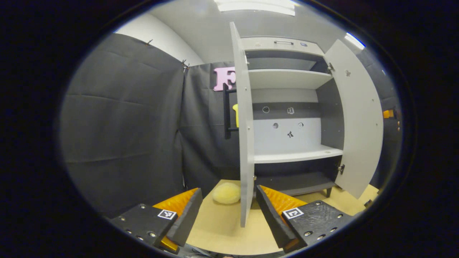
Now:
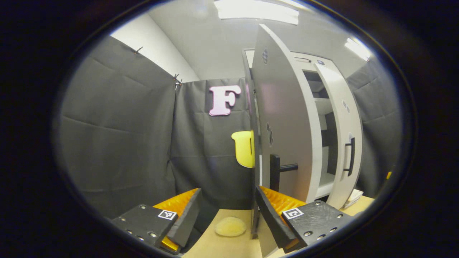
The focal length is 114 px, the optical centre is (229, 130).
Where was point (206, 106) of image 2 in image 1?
[211, 84]
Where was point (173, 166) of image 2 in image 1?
[181, 134]
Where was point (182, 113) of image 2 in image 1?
[190, 91]
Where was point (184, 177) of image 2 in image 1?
[190, 144]
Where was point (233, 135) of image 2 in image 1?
[234, 107]
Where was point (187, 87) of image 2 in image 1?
[194, 70]
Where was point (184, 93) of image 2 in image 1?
[191, 74]
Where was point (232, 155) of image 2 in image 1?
[233, 123]
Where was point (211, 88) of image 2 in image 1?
[215, 69]
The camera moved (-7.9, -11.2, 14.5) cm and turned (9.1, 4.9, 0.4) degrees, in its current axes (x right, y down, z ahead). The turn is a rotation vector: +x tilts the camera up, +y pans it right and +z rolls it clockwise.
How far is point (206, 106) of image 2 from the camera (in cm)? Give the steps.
Same point in image 1: (211, 84)
Lens distortion: too large to triangulate
Depth ≈ 91.8 cm
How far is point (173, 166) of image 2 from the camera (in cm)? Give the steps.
Same point in image 1: (181, 134)
Lens distortion: too large to triangulate
Depth ≈ 77.4 cm
